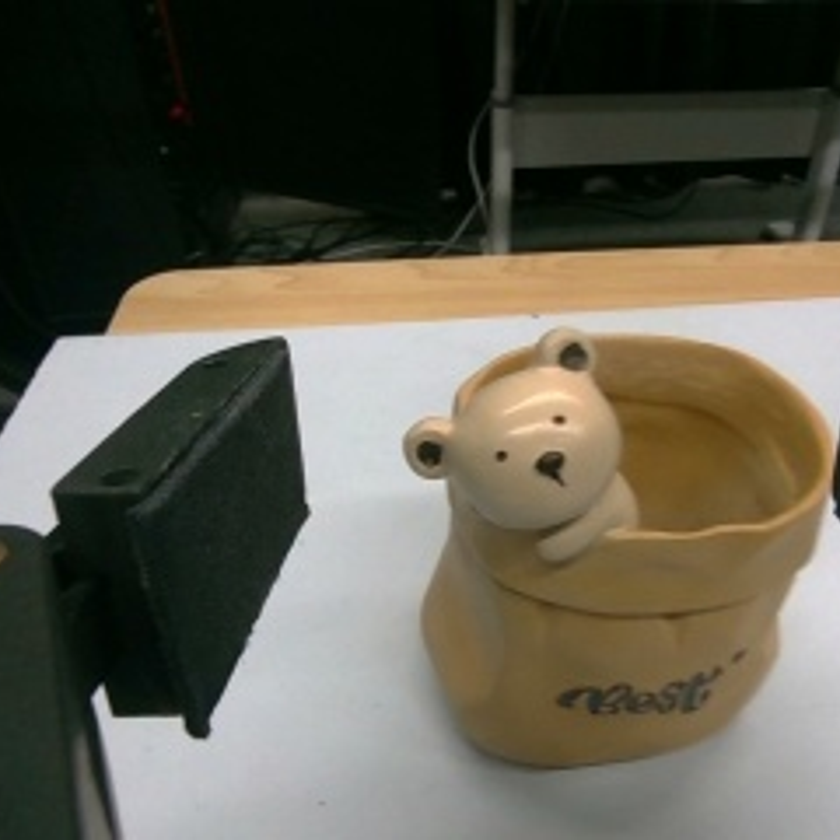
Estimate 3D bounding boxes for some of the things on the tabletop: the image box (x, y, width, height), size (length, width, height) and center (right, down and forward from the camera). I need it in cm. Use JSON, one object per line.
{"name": "tan ceramic bear pot", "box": [406, 329, 427, 437], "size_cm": [8.4, 6.5, 10.4], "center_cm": [4.6, 2.8, 16.3]}

